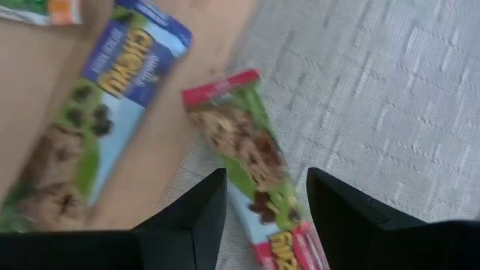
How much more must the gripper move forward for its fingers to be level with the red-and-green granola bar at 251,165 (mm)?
10 mm

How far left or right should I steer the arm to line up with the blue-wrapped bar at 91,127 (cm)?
left by 7.7 cm

